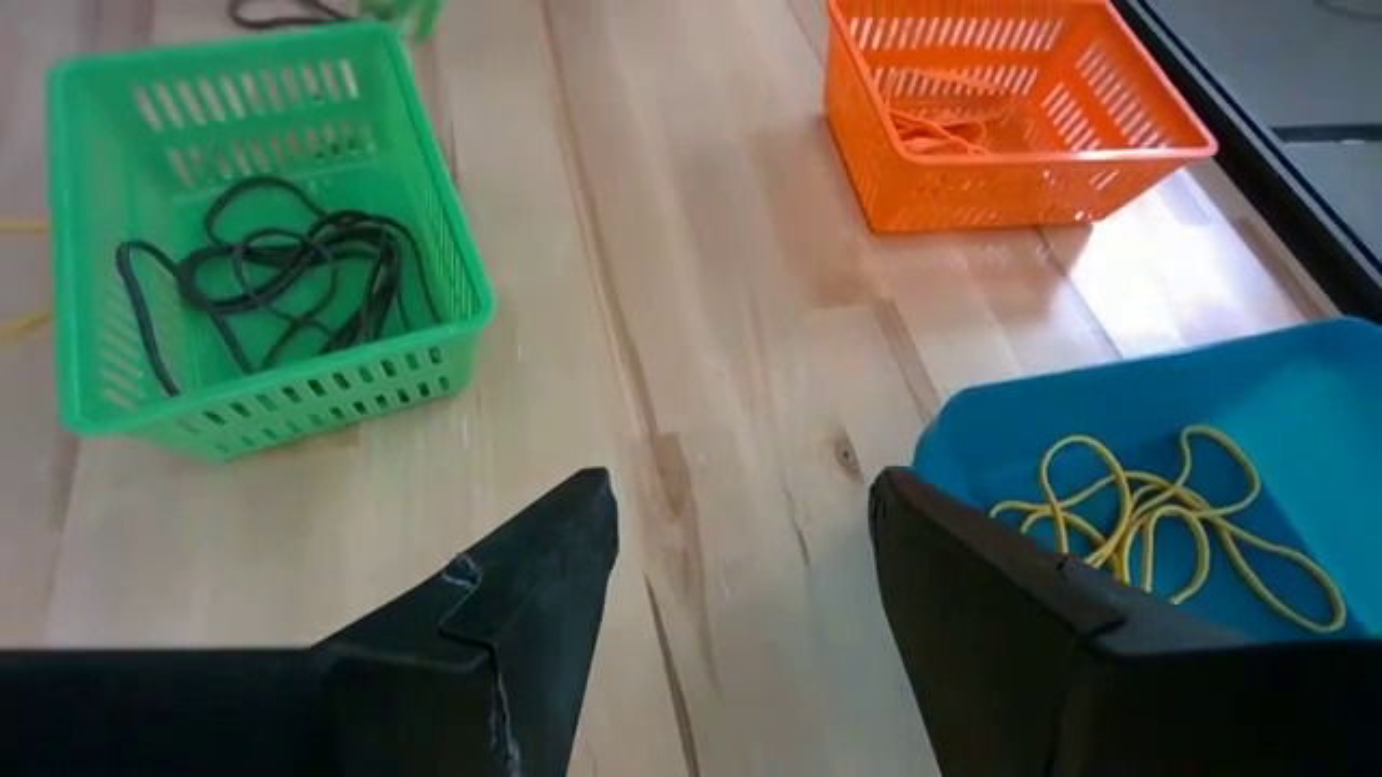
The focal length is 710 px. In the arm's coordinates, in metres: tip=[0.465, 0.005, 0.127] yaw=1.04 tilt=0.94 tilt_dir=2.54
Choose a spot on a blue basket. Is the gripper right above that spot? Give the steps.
Blue basket: pixel (1283, 387)
Where the gripper would land: (680, 668)
Offset right in the image ~ 0.226 m
Offset up in the image ~ 0.098 m
Image right, in the arm's axes = (cos(yaw), sin(yaw)) = (cos(1.04), sin(1.04)) = (0.506, 0.862)
Image up, in the arm's axes = (-sin(yaw), cos(yaw)) = (-0.862, 0.506)
Move = offset right * image right + offset up * image up = 0.226 * (0.506, 0.862) + 0.098 * (-0.862, 0.506) = (0.030, 0.244) m
Goal = tip + move = (0.465, 0.005) + (0.030, 0.244) = (0.495, 0.249) m
Length of the move = sqrt(0.030**2 + 0.244**2) = 0.246 m
Lined up (within 0.02 m)? 0.246 >= 0.02, so no
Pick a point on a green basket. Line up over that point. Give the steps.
Green basket: pixel (180, 119)
Where the gripper would land: (680, 668)
Offset right in the image ~ -0.197 m
Offset up in the image ~ 0.181 m
Image right, in the arm's axes = (cos(yaw), sin(yaw)) = (cos(1.04), sin(1.04)) = (0.506, 0.862)
Image up, in the arm's axes = (-sin(yaw), cos(yaw)) = (-0.862, 0.506)
Move = offset right * image right + offset up * image up = -0.197 * (0.506, 0.862) + 0.181 * (-0.862, 0.506) = (-0.256, -0.078) m
Goal = tip + move = (0.465, 0.005) + (-0.256, -0.078) = (0.209, -0.073) m
Length of the move = sqrt((-0.256)**2 + (-0.078)**2) = 0.268 m
Already lined up (within 0.02 m)? 0.268 >= 0.02, so no
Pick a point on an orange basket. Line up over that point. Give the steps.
Orange basket: pixel (1009, 115)
Where the gripper would land: (680, 668)
Offset right in the image ~ 0.176 m
Offset up in the image ~ 0.285 m
Image right, in the arm's axes = (cos(yaw), sin(yaw)) = (cos(1.04), sin(1.04)) = (0.506, 0.862)
Image up, in the arm's axes = (-sin(yaw), cos(yaw)) = (-0.862, 0.506)
Move = offset right * image right + offset up * image up = 0.176 * (0.506, 0.862) + 0.285 * (-0.862, 0.506) = (-0.157, 0.296) m
Goal = tip + move = (0.465, 0.005) + (-0.157, 0.296) = (0.308, 0.301) m
Length of the move = sqrt((-0.157)**2 + 0.296**2) = 0.335 m
Already lined up (within 0.02 m)? 0.335 >= 0.02, so no
